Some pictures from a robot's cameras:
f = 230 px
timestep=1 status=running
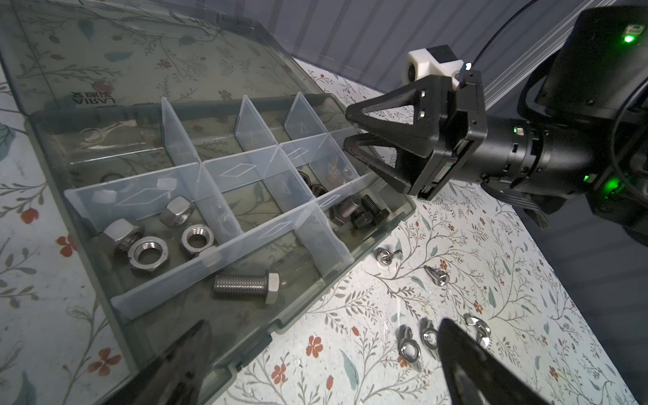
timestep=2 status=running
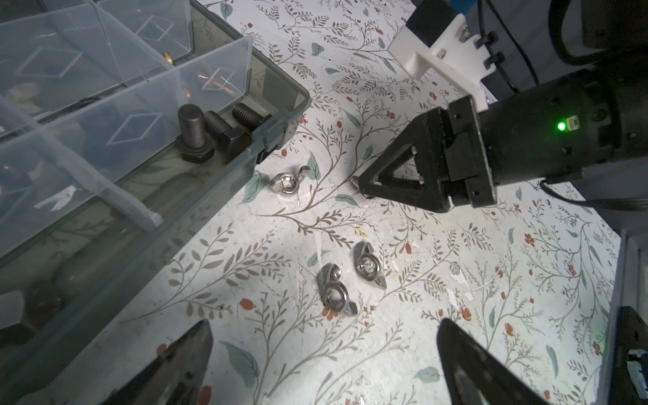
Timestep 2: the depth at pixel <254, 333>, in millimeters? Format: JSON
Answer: {"result_mm": 149}
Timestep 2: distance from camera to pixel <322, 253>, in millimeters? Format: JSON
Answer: {"result_mm": 191}
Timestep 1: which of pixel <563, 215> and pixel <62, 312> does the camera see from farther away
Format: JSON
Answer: {"result": "pixel <563, 215>"}
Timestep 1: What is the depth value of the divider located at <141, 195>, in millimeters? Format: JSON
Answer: {"result_mm": 160}
